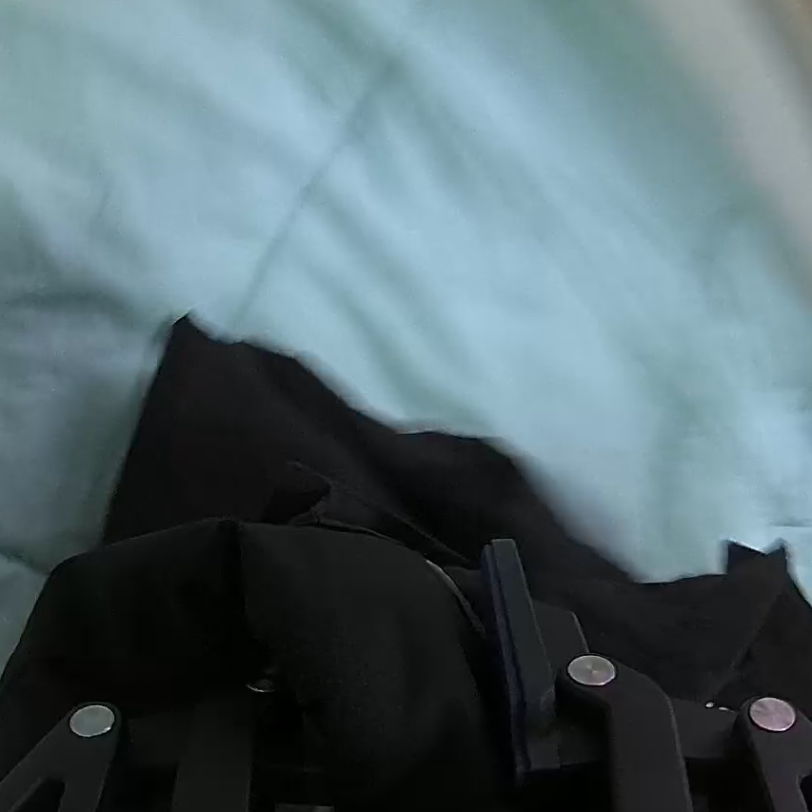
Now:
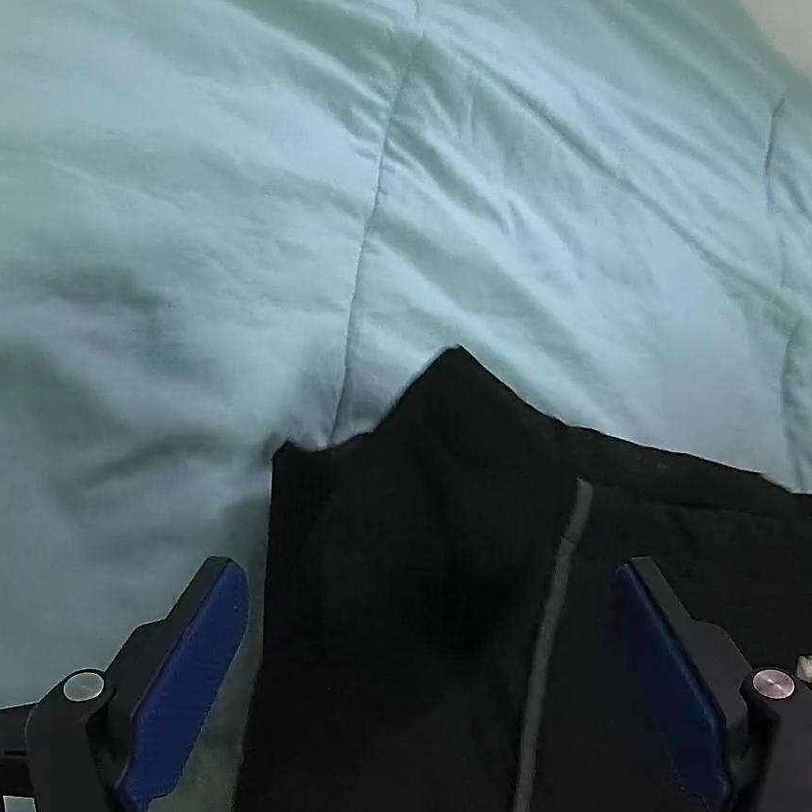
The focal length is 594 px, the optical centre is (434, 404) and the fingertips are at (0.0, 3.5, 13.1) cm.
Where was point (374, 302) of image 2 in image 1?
[289, 253]
